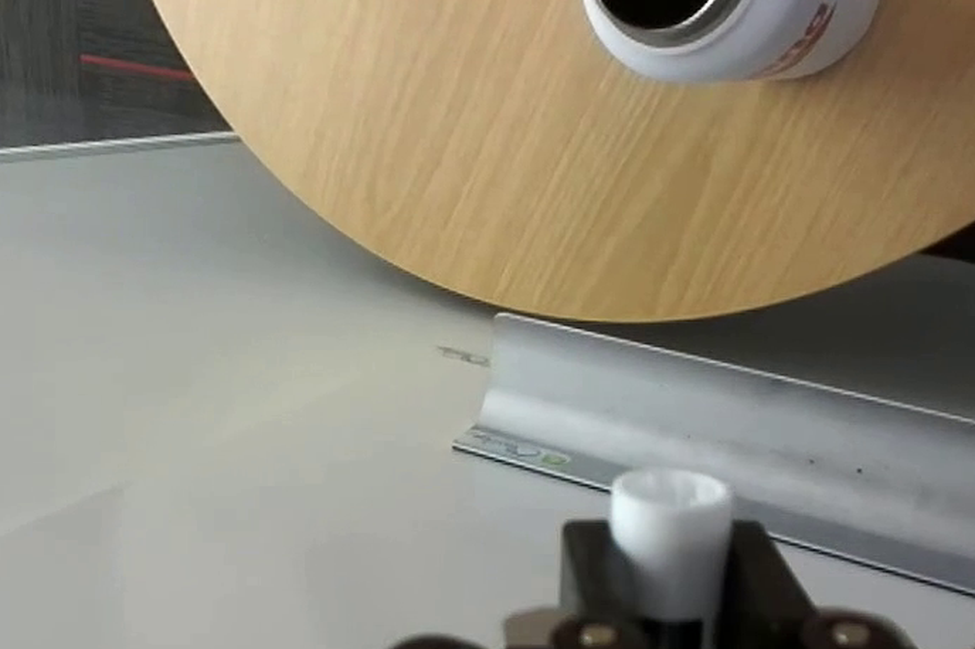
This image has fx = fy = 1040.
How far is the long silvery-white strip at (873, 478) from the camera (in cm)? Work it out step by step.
Physical size ≈ 6.3 cm
Endpoints: (854, 559), (891, 403)
Size in pixels = √((891 − 854)² + (559 − 403)²) = 160 px
Distance from the camera = focal length × physical size ÷ size in pixels = 1040 × 6.3 ÷ 160 = 41.0 cm
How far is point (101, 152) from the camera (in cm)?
122.0
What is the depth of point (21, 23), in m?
1.916
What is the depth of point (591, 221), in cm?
66.7
